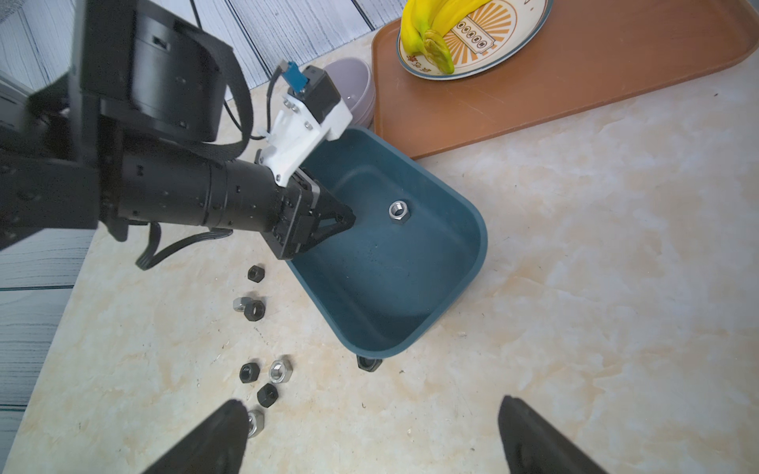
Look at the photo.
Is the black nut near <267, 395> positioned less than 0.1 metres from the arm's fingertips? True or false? false
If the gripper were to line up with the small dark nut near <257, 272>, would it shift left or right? left
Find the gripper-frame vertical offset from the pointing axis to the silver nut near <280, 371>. down by 16.9 centimetres
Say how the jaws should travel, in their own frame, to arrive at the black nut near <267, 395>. left by 12.0 centimetres, down by 17.6 centimetres and forward by 13.3 centimetres
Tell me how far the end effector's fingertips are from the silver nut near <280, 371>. around 25.8 centimetres
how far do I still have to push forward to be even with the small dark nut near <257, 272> around 25.5 centimetres
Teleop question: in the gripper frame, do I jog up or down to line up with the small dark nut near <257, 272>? down
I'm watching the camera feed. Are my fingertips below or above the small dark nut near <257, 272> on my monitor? below
